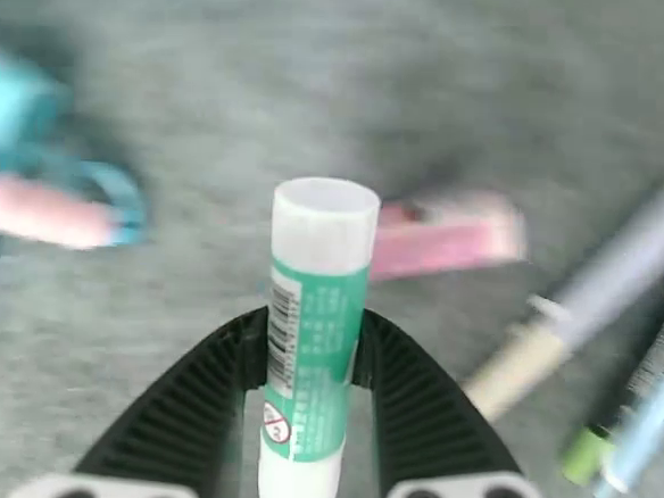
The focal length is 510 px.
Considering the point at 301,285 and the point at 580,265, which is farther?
the point at 580,265

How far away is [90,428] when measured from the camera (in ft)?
0.681

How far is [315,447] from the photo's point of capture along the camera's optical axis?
0.127 metres

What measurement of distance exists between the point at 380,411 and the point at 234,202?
9.3cm

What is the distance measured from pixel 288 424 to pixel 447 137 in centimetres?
9.4

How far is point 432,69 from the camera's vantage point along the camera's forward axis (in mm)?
148

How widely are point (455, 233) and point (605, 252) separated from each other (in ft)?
0.190

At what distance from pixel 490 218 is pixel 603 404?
100 mm

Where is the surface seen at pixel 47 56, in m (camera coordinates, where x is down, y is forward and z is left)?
(-0.056, 0.151, 0.083)

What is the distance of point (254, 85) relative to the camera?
5.98 inches

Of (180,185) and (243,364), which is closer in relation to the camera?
(243,364)

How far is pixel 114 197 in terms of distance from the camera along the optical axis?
16.7 cm

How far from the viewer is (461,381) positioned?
0.634 ft

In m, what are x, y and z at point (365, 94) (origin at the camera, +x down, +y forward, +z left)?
(-0.046, 0.151, -0.010)

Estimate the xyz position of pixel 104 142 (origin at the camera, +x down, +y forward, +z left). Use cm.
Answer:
(-3.3, 16.1, 7.1)

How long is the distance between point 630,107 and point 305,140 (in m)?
0.097

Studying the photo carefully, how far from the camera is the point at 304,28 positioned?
145 millimetres

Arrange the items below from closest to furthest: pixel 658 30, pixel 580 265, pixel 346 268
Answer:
pixel 346 268 → pixel 658 30 → pixel 580 265

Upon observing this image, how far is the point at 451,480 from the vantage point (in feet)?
0.257

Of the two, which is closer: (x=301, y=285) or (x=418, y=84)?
(x=301, y=285)

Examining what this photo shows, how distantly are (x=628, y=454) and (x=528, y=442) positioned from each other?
35 mm

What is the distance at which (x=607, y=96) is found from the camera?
0.150 meters

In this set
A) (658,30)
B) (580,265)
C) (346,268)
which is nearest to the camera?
(346,268)
